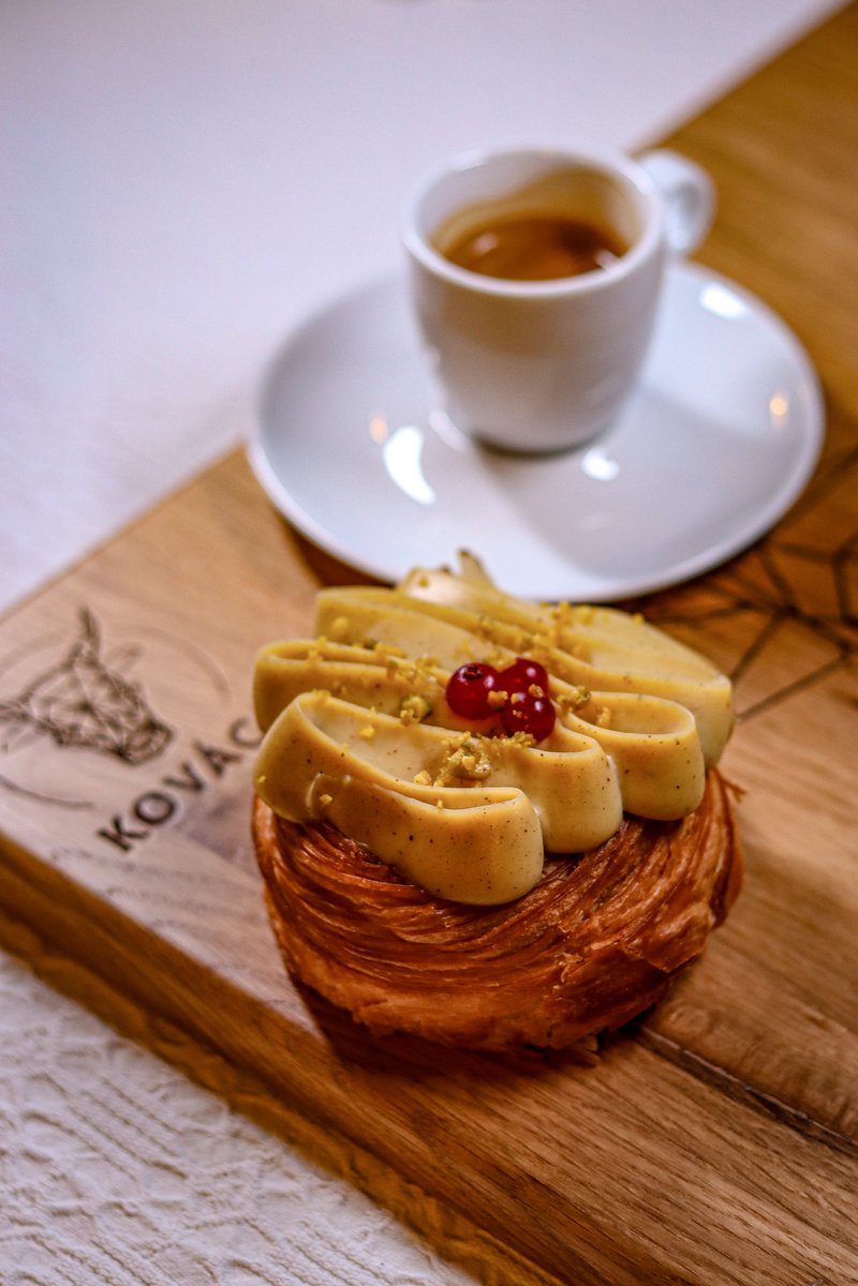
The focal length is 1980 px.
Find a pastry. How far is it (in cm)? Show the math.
Pixel: (489, 811)
Edges: (257, 707), (724, 912)
Size in the image = sqrt((724 - 257)^2 + (912 - 707)^2) = 510 px
Actual size: about 9.0 cm
Distance = focal length * actual size / size in the image = 1980 * 9.0 / 510 = 34.9 cm
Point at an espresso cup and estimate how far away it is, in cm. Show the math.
Pixel: (547, 317)
Edges: (464, 431), (617, 155)
Size in the image = sqrt((617 - 464)^2 + (431 - 155)^2) = 316 px
Actual size: about 7.1 cm
Distance = focal length * actual size / size in the image = 1980 * 7.1 / 316 = 44.5 cm
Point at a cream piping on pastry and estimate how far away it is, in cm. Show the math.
Pixel: (462, 765)
Edges: (262, 727), (728, 734)
Size in the image = sqrt((728 - 262)^2 + (734 - 727)^2) = 466 px
Actual size: about 8.3 cm
Distance = focal length * actual size / size in the image = 1980 * 8.3 / 466 = 35.3 cm
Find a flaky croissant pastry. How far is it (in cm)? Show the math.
Pixel: (508, 946)
Edges: (281, 943), (724, 912)
Size in the image = sqrt((724 - 281)^2 + (943 - 912)^2) = 444 px
Actual size: about 7.9 cm
Distance = focal length * actual size / size in the image = 1980 * 7.9 / 444 = 35.2 cm
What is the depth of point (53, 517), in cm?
49.7
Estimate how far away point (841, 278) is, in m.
0.497
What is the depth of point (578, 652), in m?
0.367
